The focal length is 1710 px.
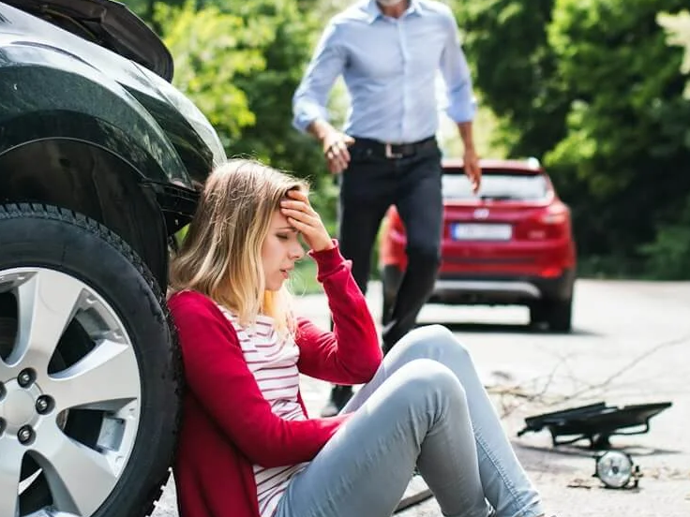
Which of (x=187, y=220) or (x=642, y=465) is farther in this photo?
(x=642, y=465)

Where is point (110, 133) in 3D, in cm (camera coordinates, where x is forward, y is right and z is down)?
(415, -57, -30)

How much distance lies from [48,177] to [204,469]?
2.71ft

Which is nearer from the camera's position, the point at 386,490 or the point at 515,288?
the point at 386,490

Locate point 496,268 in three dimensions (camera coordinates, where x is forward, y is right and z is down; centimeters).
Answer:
(1603, 142, 9)

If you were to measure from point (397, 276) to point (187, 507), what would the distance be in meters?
10.7

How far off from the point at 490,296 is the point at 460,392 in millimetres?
11988

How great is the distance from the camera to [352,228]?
789 cm

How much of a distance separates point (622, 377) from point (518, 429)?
317 centimetres

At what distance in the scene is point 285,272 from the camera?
14.8ft

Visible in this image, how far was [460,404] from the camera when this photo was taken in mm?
4260

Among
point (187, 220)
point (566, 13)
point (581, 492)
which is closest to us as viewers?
point (187, 220)

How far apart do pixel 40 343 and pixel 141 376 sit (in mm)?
308

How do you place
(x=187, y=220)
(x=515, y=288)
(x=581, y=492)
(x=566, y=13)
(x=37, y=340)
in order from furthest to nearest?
(x=566, y=13)
(x=515, y=288)
(x=581, y=492)
(x=187, y=220)
(x=37, y=340)

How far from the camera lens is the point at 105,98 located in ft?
13.7

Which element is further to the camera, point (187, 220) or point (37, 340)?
point (187, 220)

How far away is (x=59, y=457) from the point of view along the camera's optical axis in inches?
153

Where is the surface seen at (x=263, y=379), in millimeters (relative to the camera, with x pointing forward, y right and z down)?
(4376, -206, 307)

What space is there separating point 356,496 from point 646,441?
11.6 ft

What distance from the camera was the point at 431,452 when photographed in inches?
169

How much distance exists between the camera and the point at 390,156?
7.77 m

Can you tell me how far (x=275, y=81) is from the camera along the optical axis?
4836 centimetres

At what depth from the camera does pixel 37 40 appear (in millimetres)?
4092
